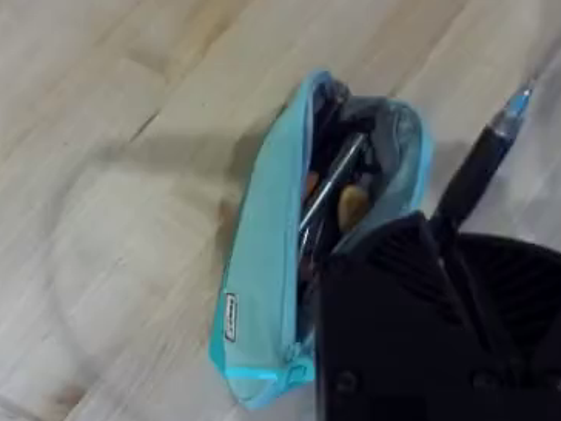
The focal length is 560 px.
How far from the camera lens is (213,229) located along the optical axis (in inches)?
16.88

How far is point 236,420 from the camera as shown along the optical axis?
425 mm

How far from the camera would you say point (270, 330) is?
0.346m

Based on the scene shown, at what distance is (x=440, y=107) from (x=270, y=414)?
0.278 meters

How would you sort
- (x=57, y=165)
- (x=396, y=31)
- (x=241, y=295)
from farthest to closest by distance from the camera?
1. (x=396, y=31)
2. (x=57, y=165)
3. (x=241, y=295)

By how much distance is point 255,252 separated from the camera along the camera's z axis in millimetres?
374

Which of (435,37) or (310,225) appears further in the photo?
(435,37)

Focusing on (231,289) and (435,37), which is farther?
(435,37)

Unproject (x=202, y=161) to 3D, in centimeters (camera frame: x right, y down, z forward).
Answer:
(-5.9, -3.8, 43.0)

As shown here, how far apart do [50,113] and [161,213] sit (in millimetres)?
108

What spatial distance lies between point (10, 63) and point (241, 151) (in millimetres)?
178

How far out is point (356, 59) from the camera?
451 millimetres

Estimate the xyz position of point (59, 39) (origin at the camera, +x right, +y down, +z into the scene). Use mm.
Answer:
(-163, -127, 420)

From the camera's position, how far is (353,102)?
1.343 ft

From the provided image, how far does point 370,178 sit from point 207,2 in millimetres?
187

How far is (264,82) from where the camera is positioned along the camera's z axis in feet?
1.442

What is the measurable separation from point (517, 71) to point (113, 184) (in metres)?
0.344

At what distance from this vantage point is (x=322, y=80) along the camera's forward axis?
374mm

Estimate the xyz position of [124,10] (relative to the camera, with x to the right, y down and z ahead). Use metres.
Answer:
(-0.118, -0.152, 0.428)

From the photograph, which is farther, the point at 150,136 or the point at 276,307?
the point at 150,136

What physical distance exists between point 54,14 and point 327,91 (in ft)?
0.694

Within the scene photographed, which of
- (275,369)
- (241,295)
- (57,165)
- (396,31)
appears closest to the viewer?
(275,369)

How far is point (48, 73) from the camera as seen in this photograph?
418mm
